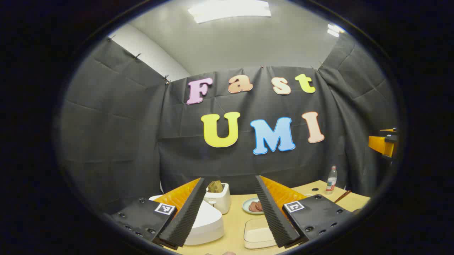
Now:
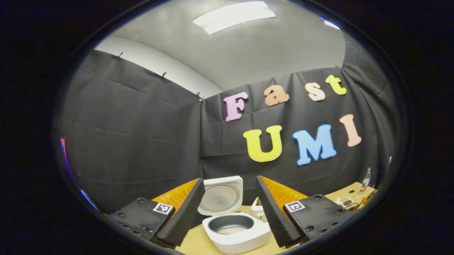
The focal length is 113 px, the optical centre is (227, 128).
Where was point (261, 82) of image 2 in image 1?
[229, 71]
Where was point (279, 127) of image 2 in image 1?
[237, 114]
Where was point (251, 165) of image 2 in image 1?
[207, 150]
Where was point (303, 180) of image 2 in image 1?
[259, 171]
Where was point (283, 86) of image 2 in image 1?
[250, 77]
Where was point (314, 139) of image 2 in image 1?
[272, 129]
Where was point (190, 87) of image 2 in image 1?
[159, 69]
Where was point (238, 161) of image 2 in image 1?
[194, 145]
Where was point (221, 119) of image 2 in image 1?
[182, 102]
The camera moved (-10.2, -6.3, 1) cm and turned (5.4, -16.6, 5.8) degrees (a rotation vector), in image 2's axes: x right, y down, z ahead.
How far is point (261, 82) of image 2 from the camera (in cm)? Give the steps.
In image 1: (229, 71)
Lens distortion: too large to triangulate
Estimated depth ≈ 119.0 cm
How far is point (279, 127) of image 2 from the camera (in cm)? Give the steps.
In image 1: (237, 114)
Lens distortion: too large to triangulate
Estimated depth ≈ 93.1 cm
